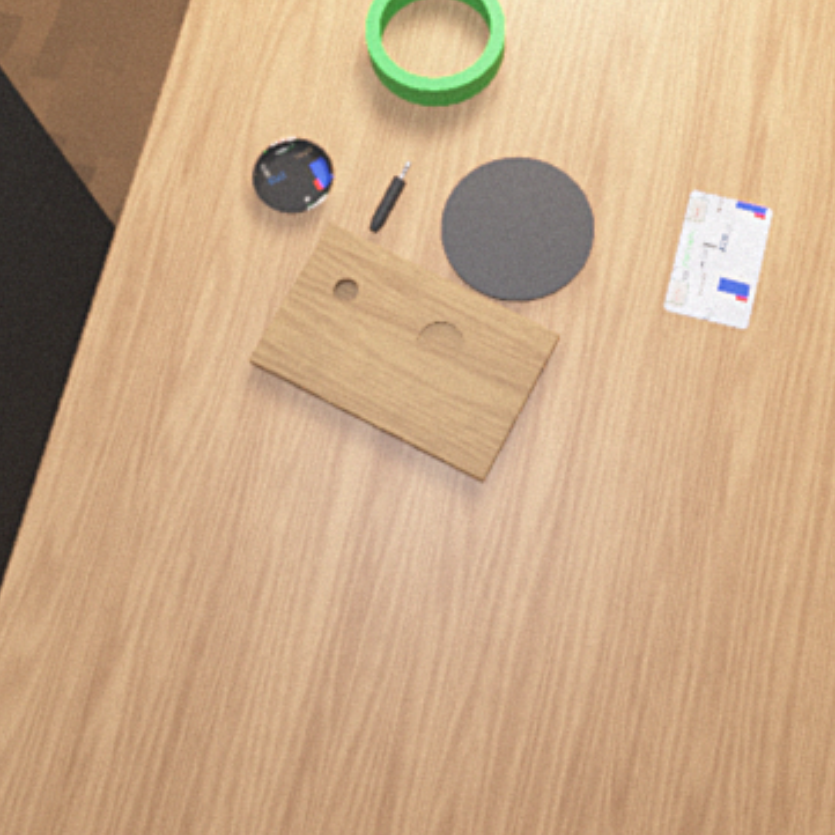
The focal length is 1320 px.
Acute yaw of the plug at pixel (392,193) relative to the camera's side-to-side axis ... 64 deg
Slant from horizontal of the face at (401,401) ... 0 deg
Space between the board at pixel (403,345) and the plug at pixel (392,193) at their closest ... 1 cm
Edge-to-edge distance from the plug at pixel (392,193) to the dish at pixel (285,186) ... 3 cm
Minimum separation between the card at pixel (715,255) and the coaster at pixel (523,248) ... 5 cm
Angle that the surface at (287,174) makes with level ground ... 0 deg
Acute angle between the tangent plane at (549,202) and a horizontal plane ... 0 deg
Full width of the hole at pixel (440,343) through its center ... 3 cm
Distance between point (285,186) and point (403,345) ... 14 cm
